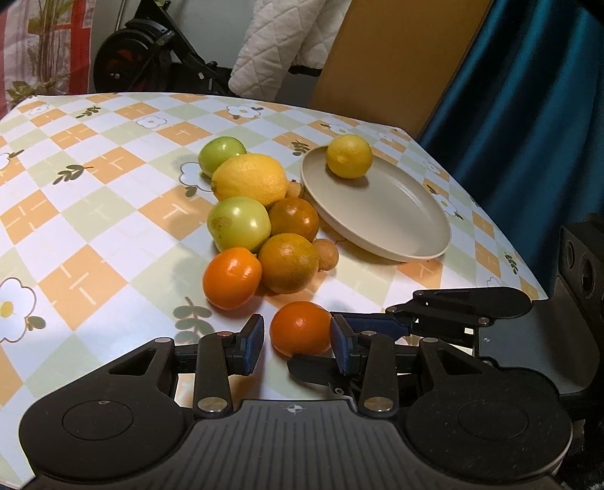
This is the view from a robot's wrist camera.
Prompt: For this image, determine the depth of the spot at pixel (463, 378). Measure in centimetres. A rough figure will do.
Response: 6 centimetres

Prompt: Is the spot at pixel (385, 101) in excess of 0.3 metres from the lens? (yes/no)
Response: Yes

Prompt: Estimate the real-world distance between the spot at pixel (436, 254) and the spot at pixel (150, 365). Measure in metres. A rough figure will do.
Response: 0.27 metres

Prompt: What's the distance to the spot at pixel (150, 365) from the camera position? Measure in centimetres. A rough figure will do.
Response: 7 centimetres

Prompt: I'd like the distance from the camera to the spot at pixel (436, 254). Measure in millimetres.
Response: 264 millimetres

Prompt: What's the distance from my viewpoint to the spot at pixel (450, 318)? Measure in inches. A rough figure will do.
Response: 6 inches

